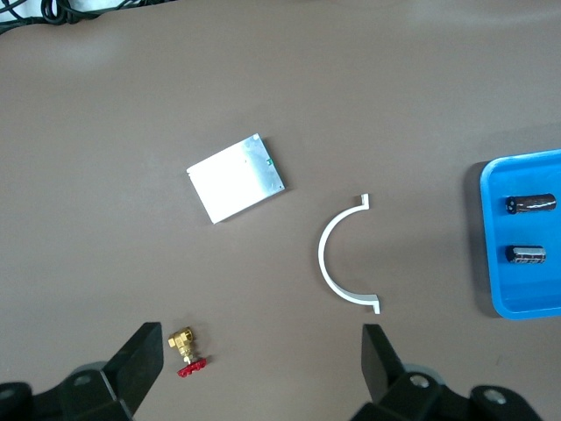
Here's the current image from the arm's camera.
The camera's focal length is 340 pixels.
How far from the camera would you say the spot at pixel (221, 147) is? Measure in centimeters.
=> 58.1 centimeters
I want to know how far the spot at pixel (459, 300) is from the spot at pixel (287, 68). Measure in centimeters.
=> 48.8 centimeters
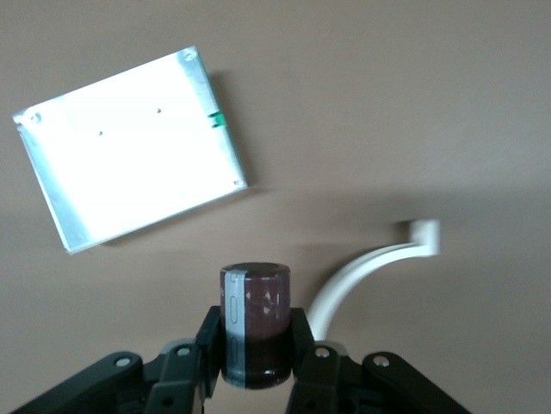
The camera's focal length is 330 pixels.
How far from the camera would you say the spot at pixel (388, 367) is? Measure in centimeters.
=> 10.7 centimeters
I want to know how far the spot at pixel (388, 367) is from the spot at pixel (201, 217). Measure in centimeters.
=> 18.7 centimeters
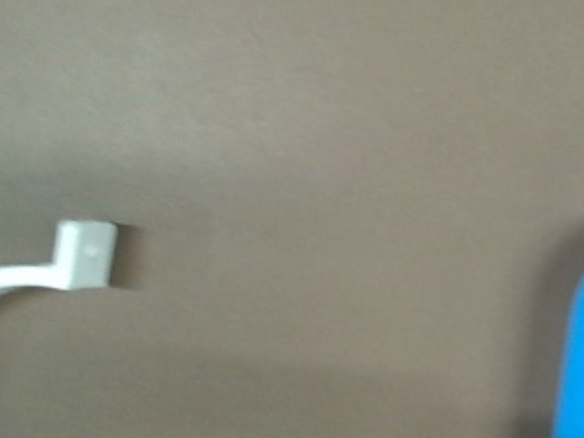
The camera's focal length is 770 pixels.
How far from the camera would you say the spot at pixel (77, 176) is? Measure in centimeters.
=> 31.5 centimeters
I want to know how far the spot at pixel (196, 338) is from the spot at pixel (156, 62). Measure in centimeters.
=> 10.6 centimeters
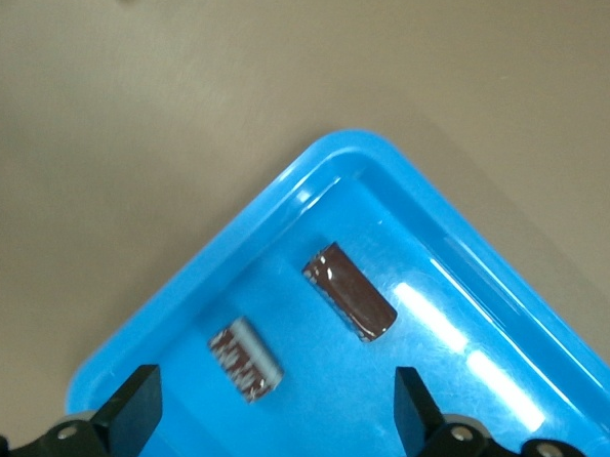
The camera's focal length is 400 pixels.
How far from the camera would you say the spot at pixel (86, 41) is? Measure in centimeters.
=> 27.3 centimeters
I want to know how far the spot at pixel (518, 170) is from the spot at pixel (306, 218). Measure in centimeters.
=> 14.8 centimeters
